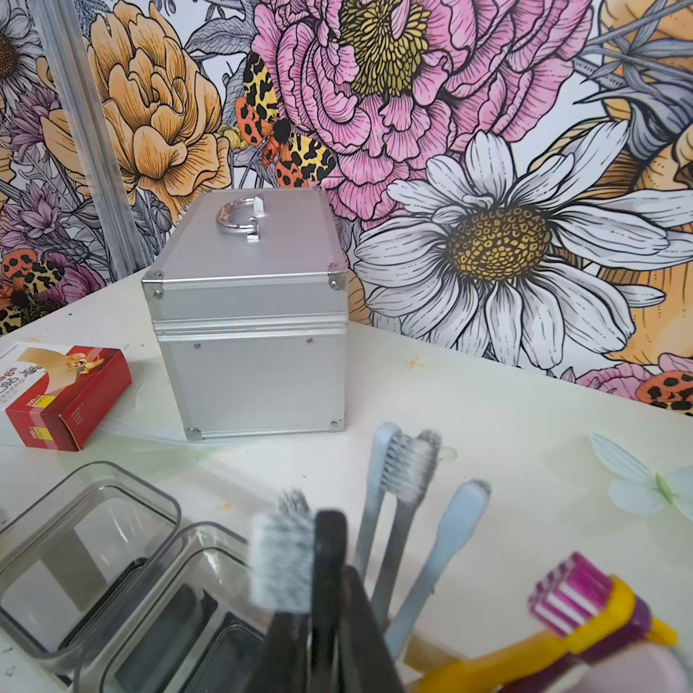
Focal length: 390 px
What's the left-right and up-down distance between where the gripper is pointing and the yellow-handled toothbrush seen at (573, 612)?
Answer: Right: 65 mm and down: 10 mm
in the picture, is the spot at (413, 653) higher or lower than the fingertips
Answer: Lower
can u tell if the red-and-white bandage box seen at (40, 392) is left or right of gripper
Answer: Left
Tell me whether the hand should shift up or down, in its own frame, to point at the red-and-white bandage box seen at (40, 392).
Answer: Down
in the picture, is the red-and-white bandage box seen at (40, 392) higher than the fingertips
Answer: Yes
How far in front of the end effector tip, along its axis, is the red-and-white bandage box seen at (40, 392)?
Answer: ~256 mm
